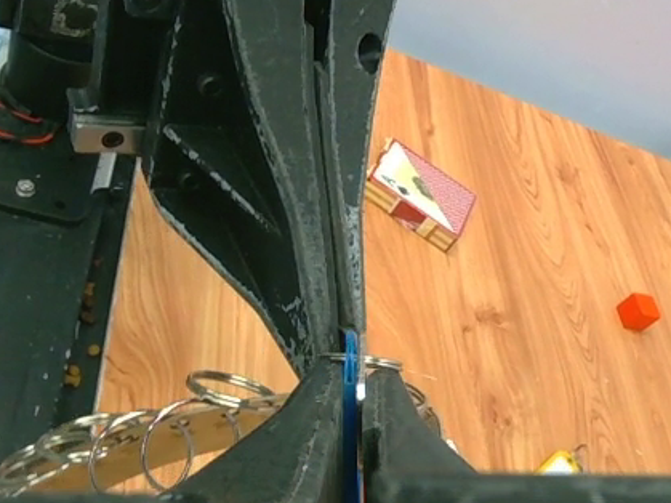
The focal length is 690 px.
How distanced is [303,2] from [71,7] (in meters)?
0.258

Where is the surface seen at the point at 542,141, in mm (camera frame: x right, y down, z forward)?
(227, -119, 744)

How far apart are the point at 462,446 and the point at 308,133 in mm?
347

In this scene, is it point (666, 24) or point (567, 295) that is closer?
point (567, 295)

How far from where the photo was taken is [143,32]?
0.604ft

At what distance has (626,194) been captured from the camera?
2.485ft

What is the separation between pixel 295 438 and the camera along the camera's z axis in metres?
0.099

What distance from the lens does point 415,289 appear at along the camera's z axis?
527 millimetres

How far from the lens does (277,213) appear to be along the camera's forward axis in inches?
6.65

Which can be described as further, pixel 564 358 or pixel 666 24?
pixel 666 24

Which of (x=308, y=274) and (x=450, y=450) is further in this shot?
(x=308, y=274)

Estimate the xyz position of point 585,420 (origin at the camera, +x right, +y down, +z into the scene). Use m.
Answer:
(0.196, 0.132, 0.518)

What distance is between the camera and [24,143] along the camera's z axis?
44.7cm

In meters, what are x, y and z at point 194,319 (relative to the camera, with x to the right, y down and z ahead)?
(-0.086, 0.043, 0.429)

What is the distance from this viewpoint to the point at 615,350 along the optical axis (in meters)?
0.586

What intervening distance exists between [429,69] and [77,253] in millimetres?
446

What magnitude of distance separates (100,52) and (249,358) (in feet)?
0.881

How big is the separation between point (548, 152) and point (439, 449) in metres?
0.693

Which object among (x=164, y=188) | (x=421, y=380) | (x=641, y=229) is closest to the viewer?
(x=164, y=188)

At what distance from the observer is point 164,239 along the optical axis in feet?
1.500

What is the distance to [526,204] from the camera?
65.9 cm

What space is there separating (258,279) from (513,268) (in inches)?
17.61

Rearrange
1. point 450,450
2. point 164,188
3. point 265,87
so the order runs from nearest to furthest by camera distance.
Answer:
point 450,450 < point 265,87 < point 164,188
